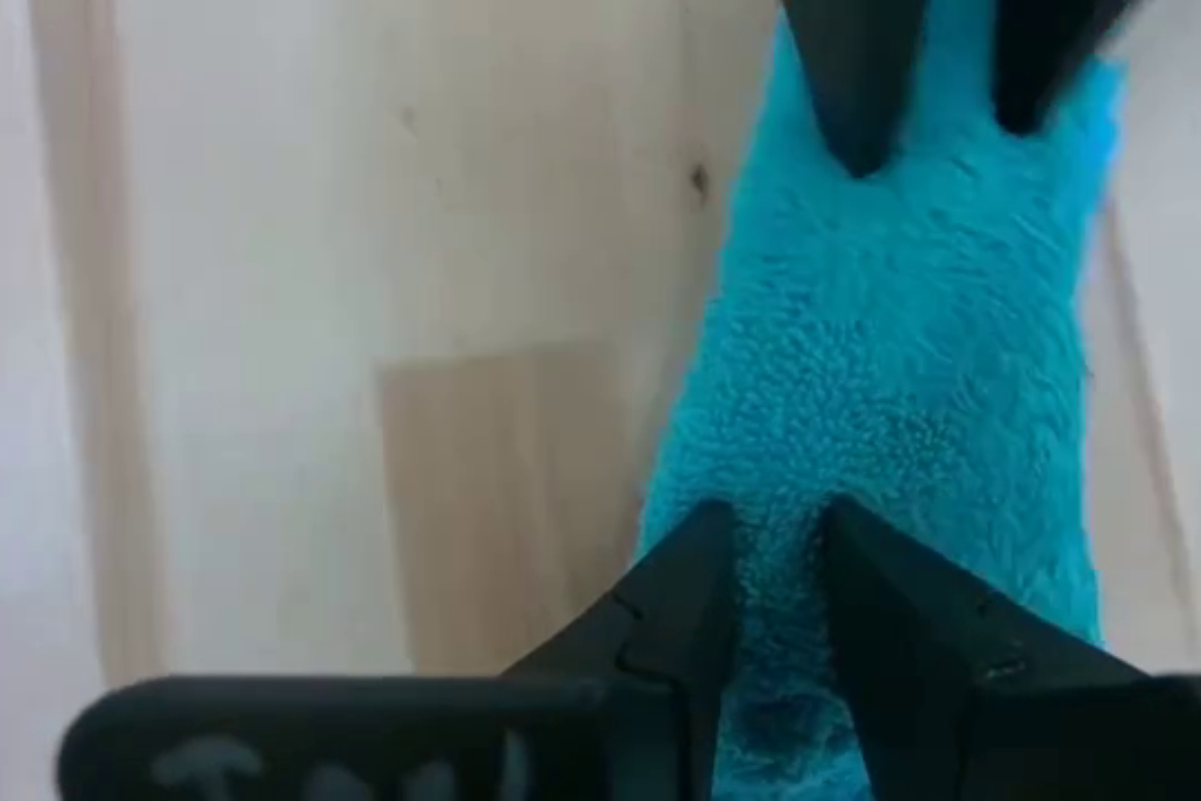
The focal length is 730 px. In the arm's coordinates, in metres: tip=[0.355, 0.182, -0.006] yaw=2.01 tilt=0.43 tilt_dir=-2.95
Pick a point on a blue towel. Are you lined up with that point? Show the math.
Blue towel: pixel (884, 388)
Going straight down, the gripper lands at: (774, 528)
Offset right in the image ≈ 0.016 m
Offset up in the image ≈ 0.021 m
Image right, in the arm's axes = (cos(yaw), sin(yaw)) = (cos(2.01), sin(2.01)) = (-0.425, 0.905)
Image up, in the arm's axes = (-sin(yaw), cos(yaw)) = (-0.905, -0.425)
Move = offset right * image right + offset up * image up = 0.016 * (-0.425, 0.905) + 0.021 * (-0.905, -0.425) = (-0.026, 0.006) m
New position = tip + move = (0.355, 0.182) + (-0.026, 0.006) = (0.329, 0.188) m
Length of the move = sqrt((-0.026)^2 + 0.006^2) = 0.027 m
Lined up (within 0.02 m)? 0.027 >= 0.02, so no
